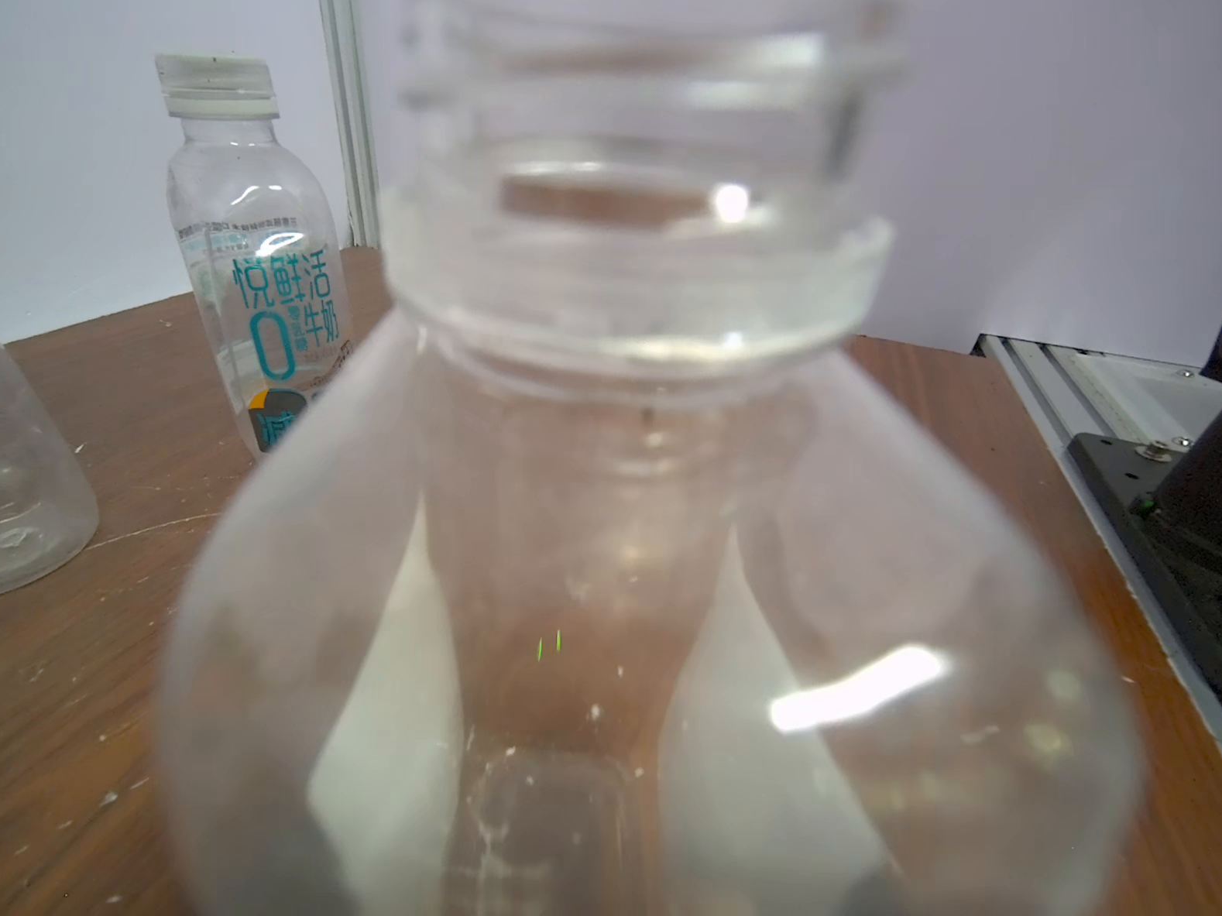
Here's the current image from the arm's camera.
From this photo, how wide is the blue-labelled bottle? Approx. 6.4 cm
